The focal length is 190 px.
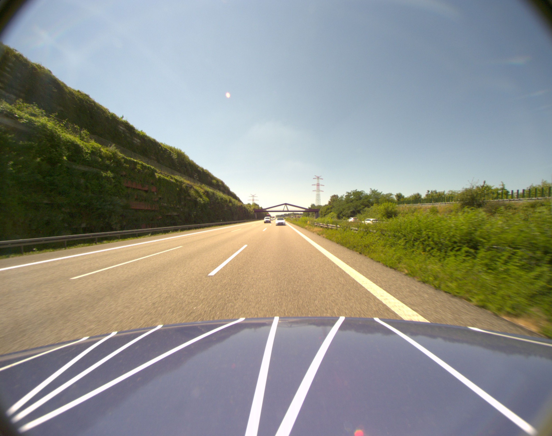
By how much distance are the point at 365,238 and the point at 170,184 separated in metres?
30.4

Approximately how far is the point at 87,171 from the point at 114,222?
4.80m

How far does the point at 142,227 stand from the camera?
22.6 m

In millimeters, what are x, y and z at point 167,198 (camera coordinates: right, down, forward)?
(-16394, -3177, 29020)

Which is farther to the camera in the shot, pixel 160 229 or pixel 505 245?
pixel 160 229

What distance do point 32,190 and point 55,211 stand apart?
178 cm

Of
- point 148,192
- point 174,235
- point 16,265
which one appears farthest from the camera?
point 148,192

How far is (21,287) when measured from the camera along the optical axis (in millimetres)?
5191

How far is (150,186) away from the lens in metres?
25.4

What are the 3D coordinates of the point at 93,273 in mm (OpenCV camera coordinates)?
(-6035, 1745, 6376)

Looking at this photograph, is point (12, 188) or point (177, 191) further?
point (177, 191)

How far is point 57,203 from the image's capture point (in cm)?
1406

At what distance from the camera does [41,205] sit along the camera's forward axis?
13.9m

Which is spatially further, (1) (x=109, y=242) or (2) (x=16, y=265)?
(1) (x=109, y=242)

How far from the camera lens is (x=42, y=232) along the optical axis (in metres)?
13.1

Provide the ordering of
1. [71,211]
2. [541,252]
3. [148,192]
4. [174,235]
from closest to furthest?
[541,252], [71,211], [174,235], [148,192]

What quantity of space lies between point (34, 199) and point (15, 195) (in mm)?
736

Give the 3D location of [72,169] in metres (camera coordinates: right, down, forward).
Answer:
(-16.42, -4.02, 15.56)

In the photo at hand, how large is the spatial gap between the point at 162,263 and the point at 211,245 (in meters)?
4.79

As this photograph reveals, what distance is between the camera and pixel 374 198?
70880mm

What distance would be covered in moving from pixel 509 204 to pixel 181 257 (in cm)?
3753

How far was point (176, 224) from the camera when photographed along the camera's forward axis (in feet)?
98.0

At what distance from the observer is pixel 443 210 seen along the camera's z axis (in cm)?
3543
